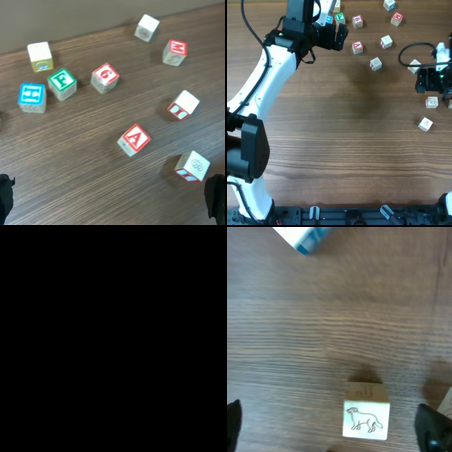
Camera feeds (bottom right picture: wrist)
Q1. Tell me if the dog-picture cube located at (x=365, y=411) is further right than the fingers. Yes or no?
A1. yes

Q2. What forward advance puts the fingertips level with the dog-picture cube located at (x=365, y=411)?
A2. Roughly 0.030 metres ahead of the tips.

